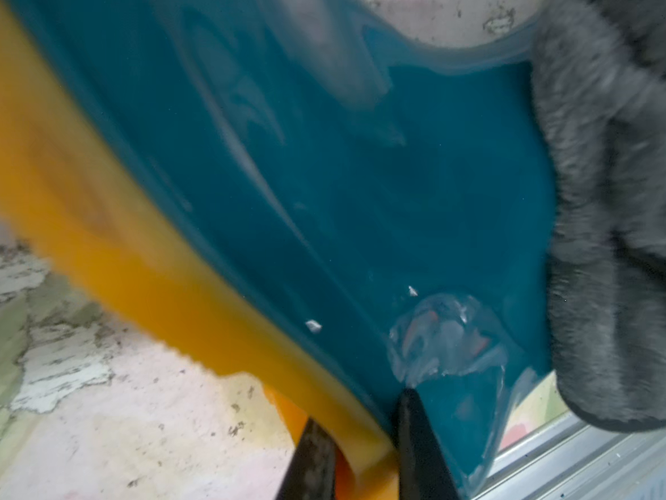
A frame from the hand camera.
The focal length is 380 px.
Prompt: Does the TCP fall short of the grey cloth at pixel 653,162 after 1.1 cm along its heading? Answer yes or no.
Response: yes

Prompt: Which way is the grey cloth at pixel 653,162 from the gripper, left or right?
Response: right

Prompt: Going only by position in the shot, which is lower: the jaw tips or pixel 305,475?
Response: pixel 305,475

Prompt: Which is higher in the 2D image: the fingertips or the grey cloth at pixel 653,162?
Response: the grey cloth at pixel 653,162

